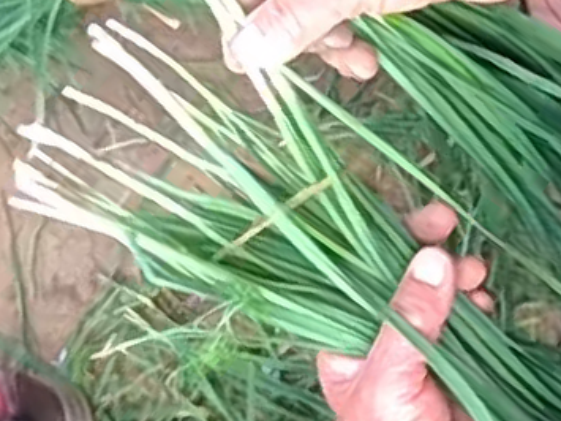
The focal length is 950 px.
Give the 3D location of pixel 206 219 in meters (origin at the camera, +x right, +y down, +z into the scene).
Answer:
(-0.030, 0.004, 0.401)

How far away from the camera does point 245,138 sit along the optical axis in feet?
1.312

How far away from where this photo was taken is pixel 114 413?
2.524ft

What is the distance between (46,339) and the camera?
802 mm

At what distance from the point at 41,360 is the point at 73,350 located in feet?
0.085

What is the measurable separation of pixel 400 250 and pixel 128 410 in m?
0.429

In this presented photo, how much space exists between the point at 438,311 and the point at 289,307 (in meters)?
0.060

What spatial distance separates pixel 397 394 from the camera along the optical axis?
377mm

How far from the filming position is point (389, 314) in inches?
14.83

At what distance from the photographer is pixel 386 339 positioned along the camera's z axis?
37.7 cm

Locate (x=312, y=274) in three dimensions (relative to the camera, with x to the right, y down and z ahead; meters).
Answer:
(0.013, 0.027, 0.398)

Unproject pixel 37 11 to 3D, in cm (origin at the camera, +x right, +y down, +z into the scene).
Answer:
(-16.6, -13.6, 67.9)

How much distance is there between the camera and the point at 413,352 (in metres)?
0.374

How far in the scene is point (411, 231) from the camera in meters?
0.410

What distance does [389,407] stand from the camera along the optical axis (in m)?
0.377
